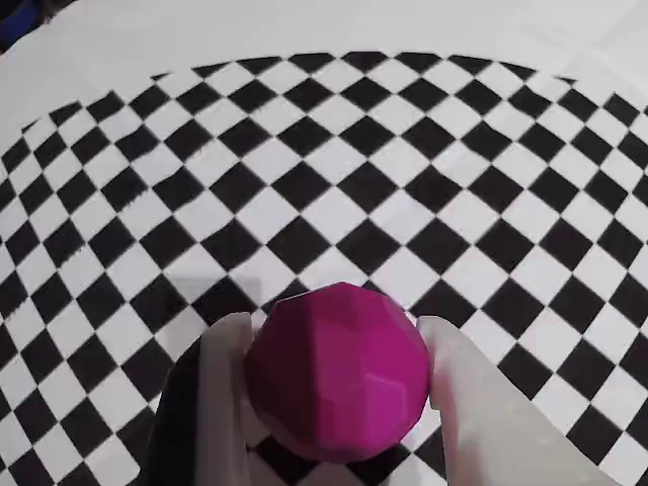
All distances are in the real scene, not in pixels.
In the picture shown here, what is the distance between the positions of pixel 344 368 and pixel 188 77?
0.756ft

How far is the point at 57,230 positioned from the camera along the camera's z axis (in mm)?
229

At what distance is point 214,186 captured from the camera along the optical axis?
0.240m

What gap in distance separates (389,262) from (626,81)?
188 millimetres

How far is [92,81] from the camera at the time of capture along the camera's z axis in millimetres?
280

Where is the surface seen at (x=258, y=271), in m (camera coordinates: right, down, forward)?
(-0.042, 0.013, 0.219)

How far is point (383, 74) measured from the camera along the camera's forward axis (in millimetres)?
276

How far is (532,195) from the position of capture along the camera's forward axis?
23.9 centimetres

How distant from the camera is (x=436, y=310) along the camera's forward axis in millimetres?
212

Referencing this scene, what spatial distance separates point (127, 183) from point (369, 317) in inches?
7.17

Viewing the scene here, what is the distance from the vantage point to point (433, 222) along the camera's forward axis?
0.761 feet

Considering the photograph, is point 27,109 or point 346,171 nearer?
point 346,171

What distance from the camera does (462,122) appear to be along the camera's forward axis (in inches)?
10.24

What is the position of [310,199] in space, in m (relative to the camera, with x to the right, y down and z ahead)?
(-0.023, -0.017, 0.236)

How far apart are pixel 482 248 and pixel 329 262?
0.206 feet

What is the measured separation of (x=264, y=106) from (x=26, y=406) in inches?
7.32

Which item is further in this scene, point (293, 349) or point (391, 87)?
point (391, 87)

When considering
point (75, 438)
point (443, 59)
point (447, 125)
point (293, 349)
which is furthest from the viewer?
point (443, 59)

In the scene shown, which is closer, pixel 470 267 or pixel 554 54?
pixel 470 267

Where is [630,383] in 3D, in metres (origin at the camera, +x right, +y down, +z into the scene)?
(0.108, 0.059, 0.194)

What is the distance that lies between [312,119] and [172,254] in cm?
9.2

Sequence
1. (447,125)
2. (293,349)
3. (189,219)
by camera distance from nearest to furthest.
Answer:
(293,349) → (189,219) → (447,125)

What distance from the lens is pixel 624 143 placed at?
25.7 cm
